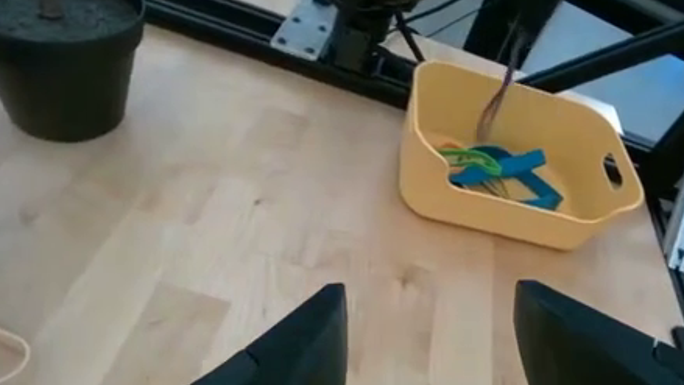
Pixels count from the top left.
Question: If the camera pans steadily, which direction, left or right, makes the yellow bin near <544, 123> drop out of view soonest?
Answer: Left.

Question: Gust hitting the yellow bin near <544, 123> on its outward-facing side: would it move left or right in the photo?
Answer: Left.

